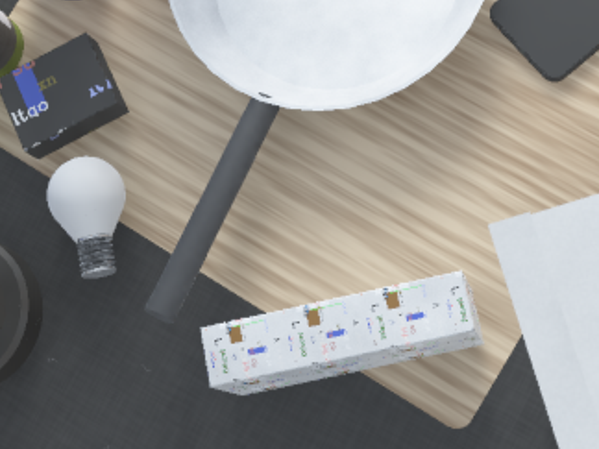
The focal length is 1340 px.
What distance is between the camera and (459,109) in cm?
95.7

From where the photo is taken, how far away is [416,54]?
0.967 meters

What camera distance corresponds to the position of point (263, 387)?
3.026 feet

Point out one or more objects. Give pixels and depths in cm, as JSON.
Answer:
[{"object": "bulb", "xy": [89, 209], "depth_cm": 94.6}, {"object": "box", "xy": [61, 97], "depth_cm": 98.8}]

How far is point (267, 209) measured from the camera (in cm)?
97.2
